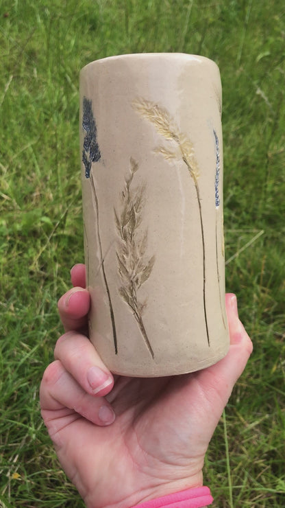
Okay, and how long is the beige glazed vase at pixel [154, 213]? Use meters. Answer: 0.153 m
Compared to 0.1 m, is the beige glazed vase at pixel [154, 213] wider? Answer: no
the depth at the beige glazed vase at pixel [154, 213]? Use meters. Answer: 0.338 m
